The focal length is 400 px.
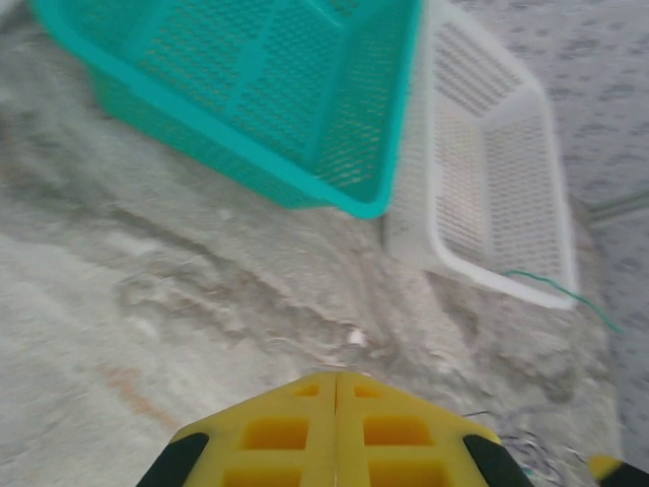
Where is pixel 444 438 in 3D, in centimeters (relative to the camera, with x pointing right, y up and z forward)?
(1.8, -3.1, 6.2)

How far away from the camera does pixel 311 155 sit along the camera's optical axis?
42.3cm

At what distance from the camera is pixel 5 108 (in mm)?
279

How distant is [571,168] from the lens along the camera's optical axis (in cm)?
78.3

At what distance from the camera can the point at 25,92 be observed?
288 millimetres

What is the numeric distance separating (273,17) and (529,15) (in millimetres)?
337

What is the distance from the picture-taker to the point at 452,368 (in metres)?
0.475

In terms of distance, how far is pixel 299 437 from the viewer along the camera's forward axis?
72 mm

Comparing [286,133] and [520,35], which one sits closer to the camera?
[286,133]

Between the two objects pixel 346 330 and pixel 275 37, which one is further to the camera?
pixel 275 37

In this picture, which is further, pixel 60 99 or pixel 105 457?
pixel 60 99

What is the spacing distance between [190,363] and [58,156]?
183 millimetres

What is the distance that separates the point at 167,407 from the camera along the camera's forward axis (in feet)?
0.952

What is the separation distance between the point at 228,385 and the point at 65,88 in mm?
265

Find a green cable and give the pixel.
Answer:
(568, 292)

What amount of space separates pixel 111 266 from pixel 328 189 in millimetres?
170

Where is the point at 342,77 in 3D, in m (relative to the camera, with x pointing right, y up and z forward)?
(0.015, 0.197, 0.469)

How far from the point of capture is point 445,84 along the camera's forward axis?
577mm
